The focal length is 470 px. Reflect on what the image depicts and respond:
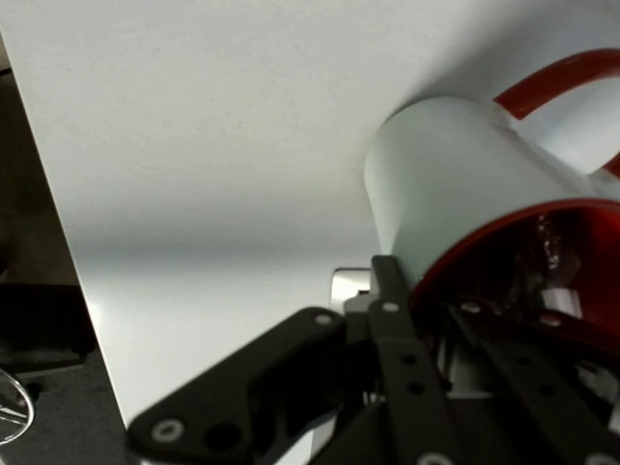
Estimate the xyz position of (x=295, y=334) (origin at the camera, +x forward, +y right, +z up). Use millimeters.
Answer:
(113, -3, -24)

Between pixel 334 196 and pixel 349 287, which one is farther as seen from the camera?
pixel 349 287

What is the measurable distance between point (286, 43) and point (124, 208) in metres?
0.124

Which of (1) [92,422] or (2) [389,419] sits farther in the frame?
(1) [92,422]

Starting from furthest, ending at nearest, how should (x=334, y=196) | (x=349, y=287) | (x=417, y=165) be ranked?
(x=349, y=287), (x=334, y=196), (x=417, y=165)

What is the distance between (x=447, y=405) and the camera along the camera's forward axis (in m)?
0.083

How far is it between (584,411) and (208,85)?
0.193m

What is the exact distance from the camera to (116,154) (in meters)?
0.237

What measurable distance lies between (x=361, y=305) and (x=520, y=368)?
54 mm

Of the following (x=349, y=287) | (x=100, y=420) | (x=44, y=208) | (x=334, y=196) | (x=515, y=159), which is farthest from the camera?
(x=100, y=420)

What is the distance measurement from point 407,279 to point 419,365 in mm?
55

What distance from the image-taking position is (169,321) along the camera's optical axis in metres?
0.317

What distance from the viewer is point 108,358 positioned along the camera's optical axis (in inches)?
13.16

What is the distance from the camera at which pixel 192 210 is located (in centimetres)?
26.1

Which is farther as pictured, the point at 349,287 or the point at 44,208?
the point at 44,208

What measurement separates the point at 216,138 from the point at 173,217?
56 mm

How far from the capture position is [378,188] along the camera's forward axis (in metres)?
0.207

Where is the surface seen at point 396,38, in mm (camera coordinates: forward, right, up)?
(208, 38, 85)

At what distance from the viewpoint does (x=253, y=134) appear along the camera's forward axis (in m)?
0.234

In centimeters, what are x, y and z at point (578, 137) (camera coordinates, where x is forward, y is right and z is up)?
(24.3, 13.9, 4.9)

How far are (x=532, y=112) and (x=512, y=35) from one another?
42 mm

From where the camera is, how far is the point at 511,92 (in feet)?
0.737

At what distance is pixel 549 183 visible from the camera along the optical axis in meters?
0.142
